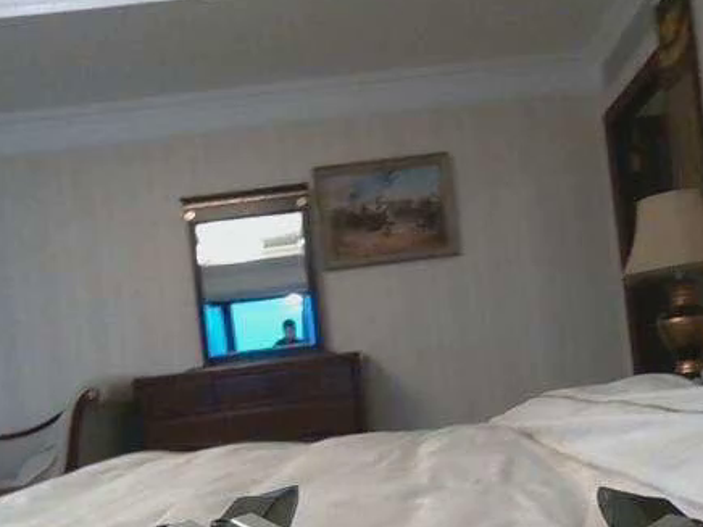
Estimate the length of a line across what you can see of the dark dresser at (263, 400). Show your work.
Physical span ≈ 113.1 cm
Opposite edges: (139, 411), (362, 393)
Apparent span = sqrt((362 - 139)^2 + (411 - 393)^2) = 224 px
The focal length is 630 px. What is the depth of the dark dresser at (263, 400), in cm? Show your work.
Depth = focal length * physical span / apparent span = 630 * 113.1 / 224 = 318.1 cm
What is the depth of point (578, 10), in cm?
323.0
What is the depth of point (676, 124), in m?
2.75
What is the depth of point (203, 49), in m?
3.17
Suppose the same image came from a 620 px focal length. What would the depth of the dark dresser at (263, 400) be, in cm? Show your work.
Depth = focal length * physical span / apparent span = 620 * 113.1 / 224 = 313.0 cm
